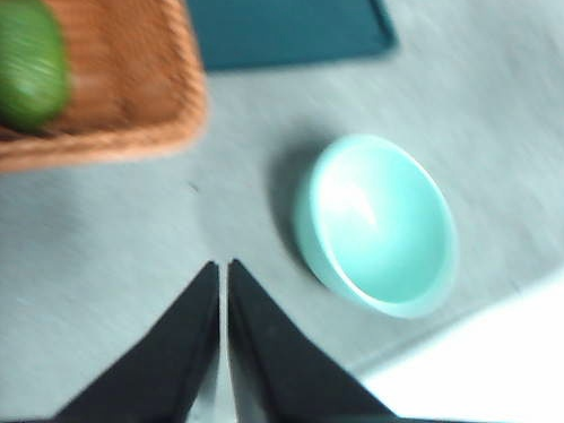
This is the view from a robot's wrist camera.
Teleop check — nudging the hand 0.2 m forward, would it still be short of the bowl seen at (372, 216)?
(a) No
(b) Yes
(b) Yes
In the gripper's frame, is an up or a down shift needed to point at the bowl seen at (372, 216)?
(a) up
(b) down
(b) down
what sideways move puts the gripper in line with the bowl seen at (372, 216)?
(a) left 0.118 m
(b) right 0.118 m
(b) right 0.118 m
